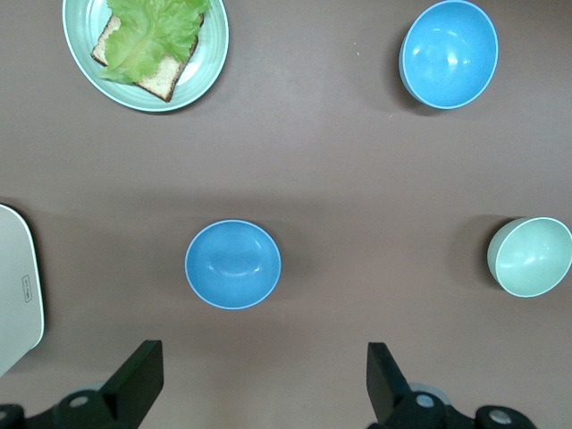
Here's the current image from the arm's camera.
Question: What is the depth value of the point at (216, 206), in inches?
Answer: 20.4 in

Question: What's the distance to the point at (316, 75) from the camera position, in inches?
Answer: 19.2 in

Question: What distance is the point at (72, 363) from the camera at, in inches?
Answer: 21.7 in

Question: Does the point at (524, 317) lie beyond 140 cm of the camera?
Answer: no

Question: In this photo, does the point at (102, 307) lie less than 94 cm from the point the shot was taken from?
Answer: yes

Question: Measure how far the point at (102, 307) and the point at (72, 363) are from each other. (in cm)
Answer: 11.1 cm

